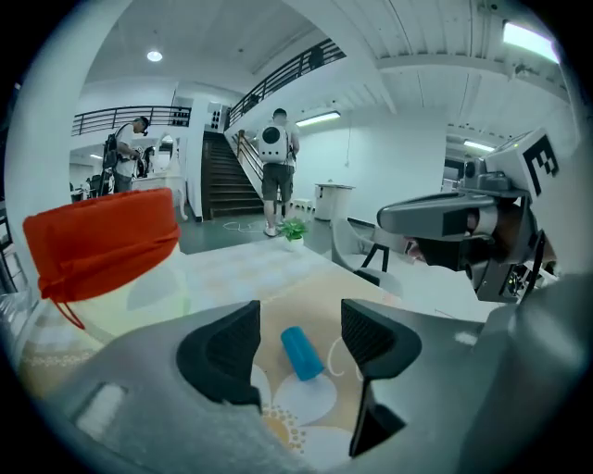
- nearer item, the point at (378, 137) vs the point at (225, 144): The point at (378, 137)
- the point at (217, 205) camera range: 2.47m
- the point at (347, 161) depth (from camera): 2.88m
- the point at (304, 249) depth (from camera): 0.45m
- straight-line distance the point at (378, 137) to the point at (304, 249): 3.16m
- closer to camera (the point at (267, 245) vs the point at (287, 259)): The point at (287, 259)
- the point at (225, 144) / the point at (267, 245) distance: 5.53m
